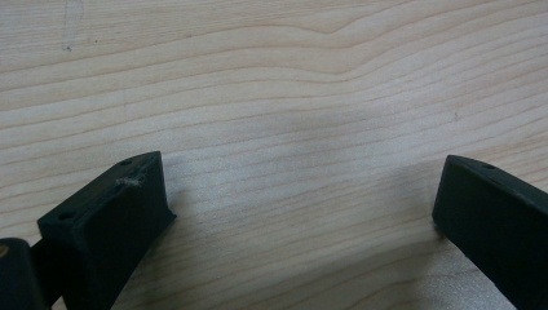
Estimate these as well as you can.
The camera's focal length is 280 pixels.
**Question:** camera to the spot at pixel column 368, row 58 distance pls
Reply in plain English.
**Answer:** The depth is 0.127 meters.

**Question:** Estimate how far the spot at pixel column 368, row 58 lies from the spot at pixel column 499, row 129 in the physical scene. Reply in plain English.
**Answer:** Approximately 0.060 meters.

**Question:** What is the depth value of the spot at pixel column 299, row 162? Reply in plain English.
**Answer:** Somewhere near 0.105 meters.

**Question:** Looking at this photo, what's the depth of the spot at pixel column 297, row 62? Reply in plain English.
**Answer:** Roughly 0.125 meters from the viewpoint.

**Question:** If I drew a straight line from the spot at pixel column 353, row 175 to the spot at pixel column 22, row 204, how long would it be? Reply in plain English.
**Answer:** About 0.118 meters, straight-line.

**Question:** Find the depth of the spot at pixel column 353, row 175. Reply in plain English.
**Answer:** Approximately 0.103 meters.

